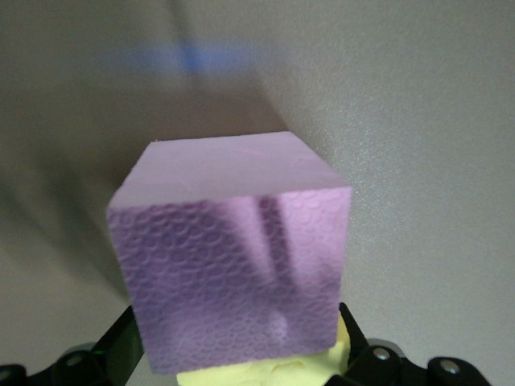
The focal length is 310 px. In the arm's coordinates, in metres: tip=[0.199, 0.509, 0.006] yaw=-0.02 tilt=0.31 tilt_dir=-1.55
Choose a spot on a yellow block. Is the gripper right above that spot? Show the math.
Yellow block: pixel (258, 371)
Spot straight below the gripper: (239, 292)
Gap right in the image: about 0.009 m
Gap up in the image: about 0.019 m (measured parallel to the ground, though from here the point appears below the landing spot)
Image right, in the arm's axes = (cos(yaw), sin(yaw)) = (cos(-0.02), sin(-0.02)) = (1.000, -0.020)
Image up, in the arm's axes = (-sin(yaw), cos(yaw)) = (0.020, 1.000)
Move = gap right * image right + gap up * image up = 0.009 * (1.000, -0.020) + 0.019 * (0.020, 1.000) = (0.009, 0.019) m
Goal = tip + move = (0.199, 0.509) + (0.009, 0.019) = (0.208, 0.528) m
Distance to move = sqrt(0.009^2 + 0.019^2) = 0.021 m
Lined up (within 0.02 m)? 0.021 >= 0.02, so no
